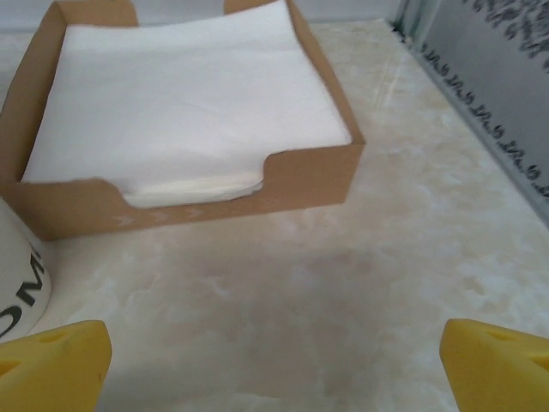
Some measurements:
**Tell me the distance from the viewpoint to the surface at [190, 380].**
0.17m

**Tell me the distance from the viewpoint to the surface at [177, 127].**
0.22m

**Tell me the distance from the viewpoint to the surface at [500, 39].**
0.34m

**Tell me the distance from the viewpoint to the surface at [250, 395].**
0.17m

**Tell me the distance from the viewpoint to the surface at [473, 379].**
0.08m

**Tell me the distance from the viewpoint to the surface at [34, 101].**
0.23m

